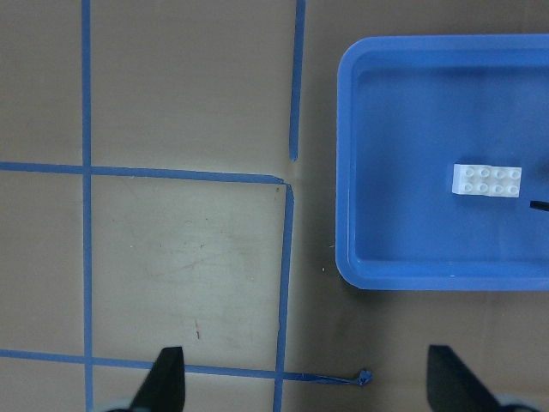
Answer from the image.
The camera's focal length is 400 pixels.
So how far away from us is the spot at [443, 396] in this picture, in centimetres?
13.1
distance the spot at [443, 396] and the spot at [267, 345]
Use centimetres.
37.8
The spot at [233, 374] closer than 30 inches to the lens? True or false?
True.
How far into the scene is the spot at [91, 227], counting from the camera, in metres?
0.479
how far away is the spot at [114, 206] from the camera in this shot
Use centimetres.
47.5
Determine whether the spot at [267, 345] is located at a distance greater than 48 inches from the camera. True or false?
False.
